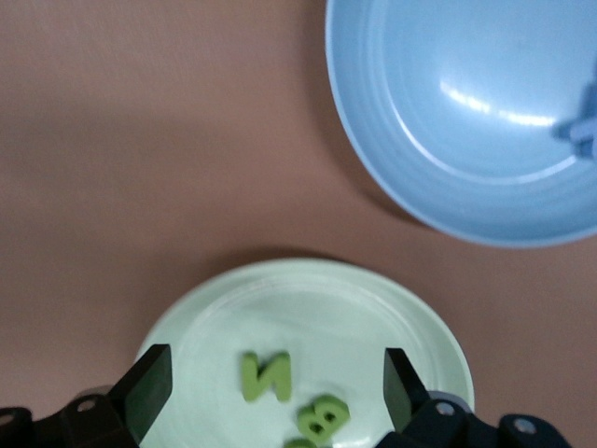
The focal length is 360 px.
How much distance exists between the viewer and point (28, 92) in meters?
0.187

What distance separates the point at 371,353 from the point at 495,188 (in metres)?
0.118

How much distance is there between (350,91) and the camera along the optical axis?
0.554ft

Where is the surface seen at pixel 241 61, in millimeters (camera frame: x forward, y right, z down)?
(183, -31, -85)

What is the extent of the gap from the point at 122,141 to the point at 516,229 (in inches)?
8.34

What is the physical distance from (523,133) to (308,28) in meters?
0.122

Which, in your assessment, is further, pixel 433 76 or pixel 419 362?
pixel 419 362

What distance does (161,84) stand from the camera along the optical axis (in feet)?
0.610

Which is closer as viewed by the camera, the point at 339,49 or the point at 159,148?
the point at 339,49

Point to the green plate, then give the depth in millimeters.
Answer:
(308, 308), 212 millimeters

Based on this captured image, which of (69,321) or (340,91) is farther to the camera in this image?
(69,321)

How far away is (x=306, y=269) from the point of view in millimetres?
196

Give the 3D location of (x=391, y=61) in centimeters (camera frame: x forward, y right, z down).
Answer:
(17.5, 4.4, -8.1)

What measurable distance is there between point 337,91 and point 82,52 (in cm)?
13.2

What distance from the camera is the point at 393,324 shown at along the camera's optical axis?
0.213 m

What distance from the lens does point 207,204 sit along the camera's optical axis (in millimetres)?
202

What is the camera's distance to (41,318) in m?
0.220

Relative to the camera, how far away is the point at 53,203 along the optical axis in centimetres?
20.2
